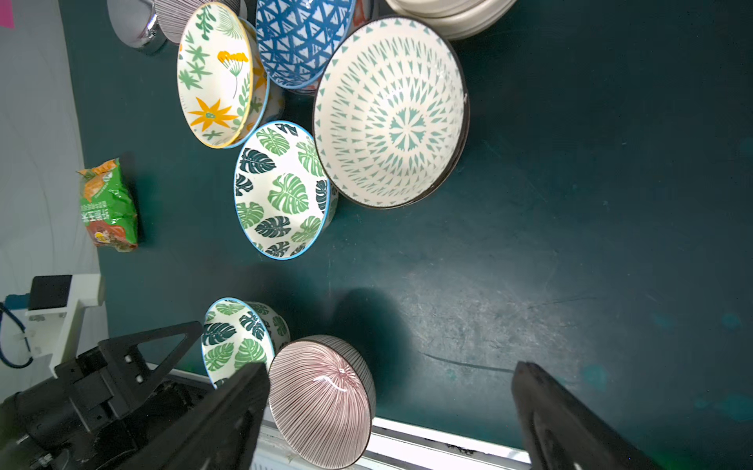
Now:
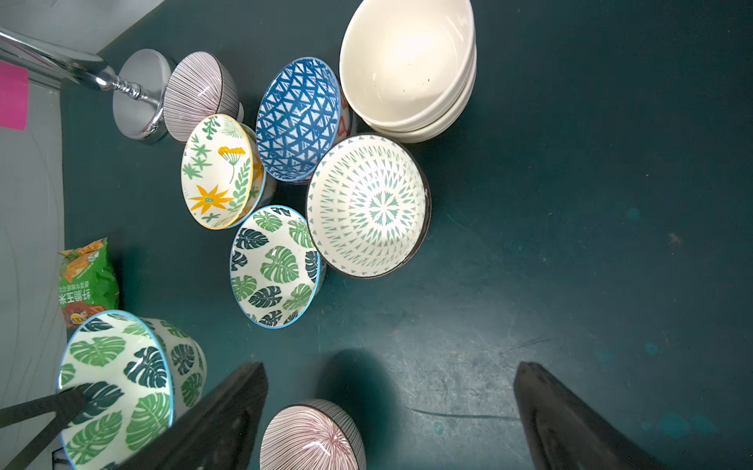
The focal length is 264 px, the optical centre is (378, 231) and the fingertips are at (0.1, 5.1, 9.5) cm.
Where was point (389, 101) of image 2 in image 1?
out of view
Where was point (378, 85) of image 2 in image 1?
out of view
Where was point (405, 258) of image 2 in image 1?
[429, 187]
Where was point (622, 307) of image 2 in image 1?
[701, 267]
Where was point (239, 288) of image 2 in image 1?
[245, 214]
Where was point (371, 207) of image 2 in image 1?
[392, 128]
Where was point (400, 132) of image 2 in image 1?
[435, 16]
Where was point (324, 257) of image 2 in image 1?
[334, 183]
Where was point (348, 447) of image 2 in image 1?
[357, 382]
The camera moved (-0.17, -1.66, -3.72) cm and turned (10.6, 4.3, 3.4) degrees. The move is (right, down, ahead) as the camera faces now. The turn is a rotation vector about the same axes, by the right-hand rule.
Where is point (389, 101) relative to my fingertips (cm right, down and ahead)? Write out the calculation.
Match in image 1: out of view, so can't triangulate
Estimated depth ≈ 25.9 cm
Right of the camera ≈ 1.0 cm
Down from the camera ≈ -11.9 cm
Offset = (right, down, depth) - fingertips = (1.0, -11.9, 25.9) - (0.1, 5.1, 9.5) = (0.9, -17.0, 16.4) cm
Between the fingers? no
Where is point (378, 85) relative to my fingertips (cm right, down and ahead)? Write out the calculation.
Match in image 1: out of view, so can't triangulate
Estimated depth ≈ 26.5 cm
Right of the camera ≈ -0.1 cm
Down from the camera ≈ -13.7 cm
Offset = (right, down, depth) - fingertips = (-0.1, -13.7, 26.5) - (0.1, 5.1, 9.5) = (-0.2, -18.8, 17.0) cm
Between the fingers? no
